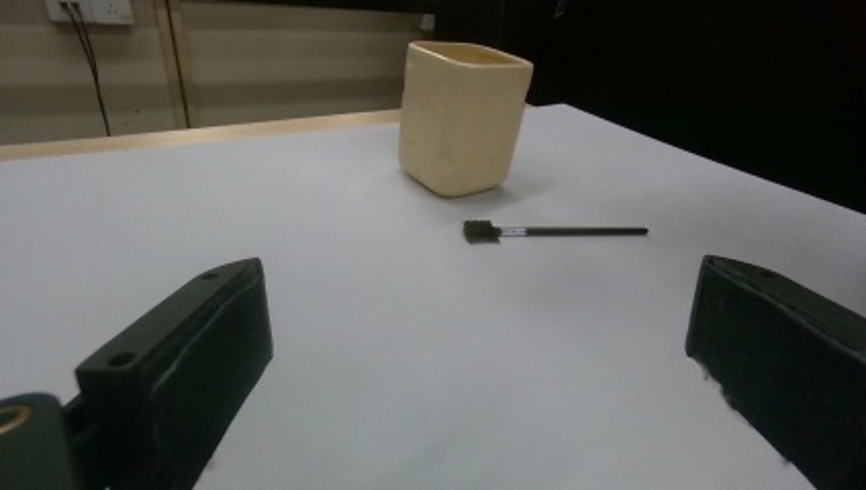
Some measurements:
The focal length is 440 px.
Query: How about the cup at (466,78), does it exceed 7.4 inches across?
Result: No.
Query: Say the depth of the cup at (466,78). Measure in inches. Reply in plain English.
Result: Around 12.5 inches.
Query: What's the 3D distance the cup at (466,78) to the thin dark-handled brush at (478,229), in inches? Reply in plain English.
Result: Straight line: 4.3 inches.
